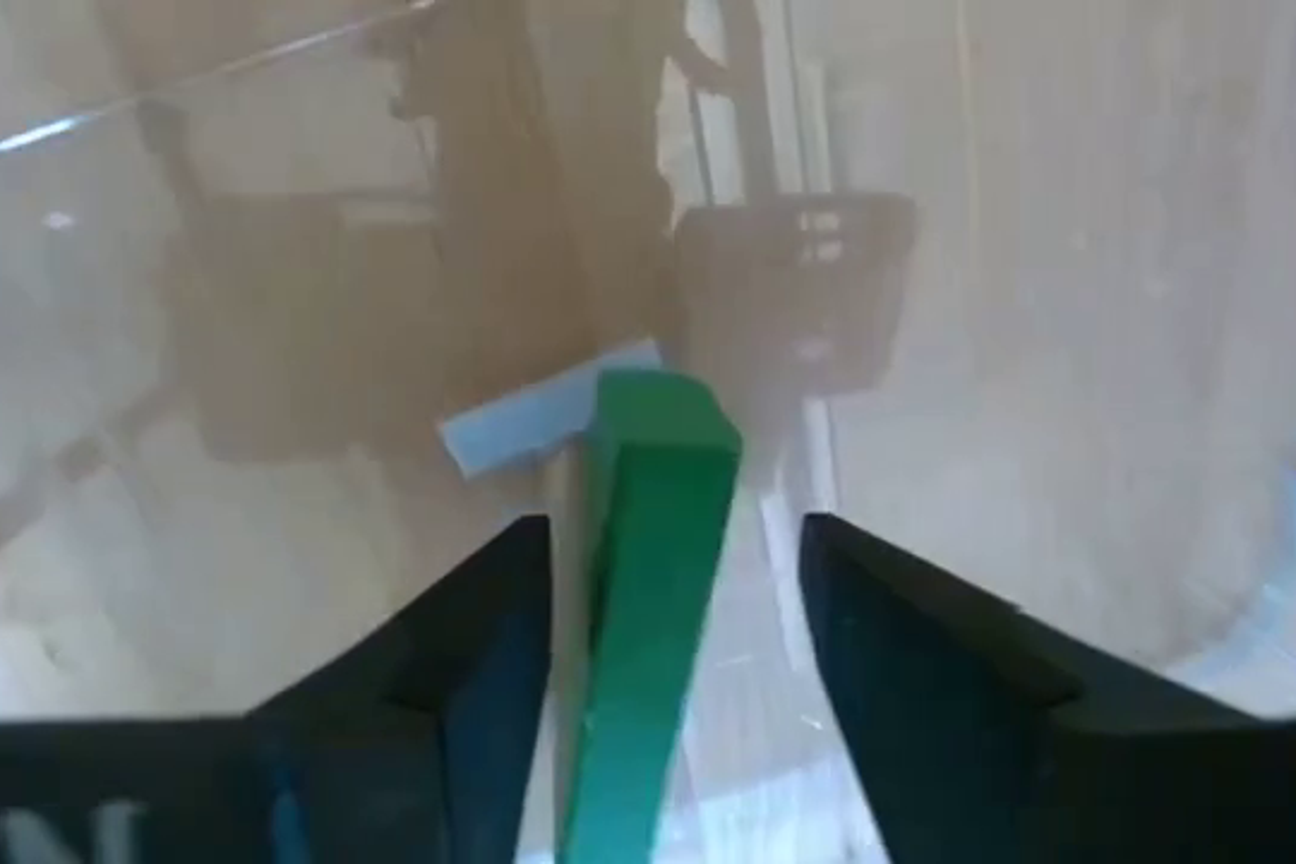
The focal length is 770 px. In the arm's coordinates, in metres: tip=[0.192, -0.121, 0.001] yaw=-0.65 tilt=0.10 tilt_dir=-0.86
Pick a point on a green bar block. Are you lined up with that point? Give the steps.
Green bar block: pixel (646, 565)
Spot straight below the gripper: (667, 558)
Error right in the picture ≈ -0.007 m
Error up in the picture ≈ 0.012 m
Picture right, in the arm's axes = (cos(yaw), sin(yaw)) = (cos(-0.65), sin(-0.65)) = (0.796, -0.605)
Picture up, in the arm's axes = (-sin(yaw), cos(yaw)) = (0.605, 0.796)
Move = error right · picture right + error up · picture up = -0.007 · (0.796, -0.605) + 0.012 · (0.605, 0.796) = (0.002, 0.014) m
Target = tip + move = (0.192, -0.121) + (0.002, 0.014) = (0.194, -0.107) m
Length of the move = √(0.002² + 0.014²) = 0.014 m
Lined up (within 0.02 m)? 0.014 < 0.02, so yes
